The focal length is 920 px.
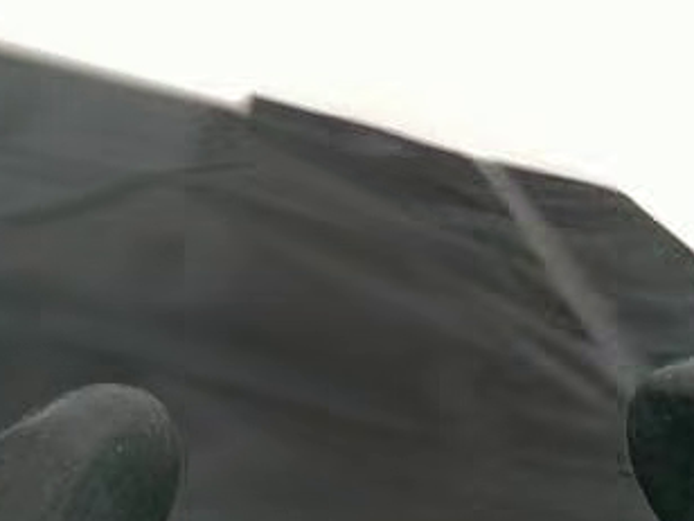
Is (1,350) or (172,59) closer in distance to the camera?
(1,350)

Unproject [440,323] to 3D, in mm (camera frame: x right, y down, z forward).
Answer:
(34, 24, 337)

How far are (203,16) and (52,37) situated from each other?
0.288 feet

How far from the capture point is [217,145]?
46.3cm

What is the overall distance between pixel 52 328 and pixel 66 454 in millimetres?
193

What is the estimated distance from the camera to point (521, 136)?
59.9 cm

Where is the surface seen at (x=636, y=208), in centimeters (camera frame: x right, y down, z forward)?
(18.3, -3.2, 58.2)

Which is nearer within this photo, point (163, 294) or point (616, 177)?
point (163, 294)

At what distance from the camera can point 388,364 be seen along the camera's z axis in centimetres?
29.6

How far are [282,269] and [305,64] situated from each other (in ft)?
0.831

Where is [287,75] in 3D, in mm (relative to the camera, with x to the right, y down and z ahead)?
(-37, -113, 568)

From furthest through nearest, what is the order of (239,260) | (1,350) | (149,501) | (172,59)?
(172,59) > (239,260) > (1,350) > (149,501)

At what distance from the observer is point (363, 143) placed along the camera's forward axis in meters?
0.546

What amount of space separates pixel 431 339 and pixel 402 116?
289 mm

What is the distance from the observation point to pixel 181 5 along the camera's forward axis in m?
0.545

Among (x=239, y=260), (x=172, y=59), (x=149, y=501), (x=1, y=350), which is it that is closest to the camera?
(x=149, y=501)

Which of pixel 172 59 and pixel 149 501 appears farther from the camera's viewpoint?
pixel 172 59

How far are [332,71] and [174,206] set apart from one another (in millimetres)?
228

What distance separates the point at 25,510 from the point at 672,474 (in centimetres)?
6.3

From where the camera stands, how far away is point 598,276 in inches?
17.65

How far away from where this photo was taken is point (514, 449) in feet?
0.899

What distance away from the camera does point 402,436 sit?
26.1cm

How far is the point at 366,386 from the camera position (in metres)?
0.278
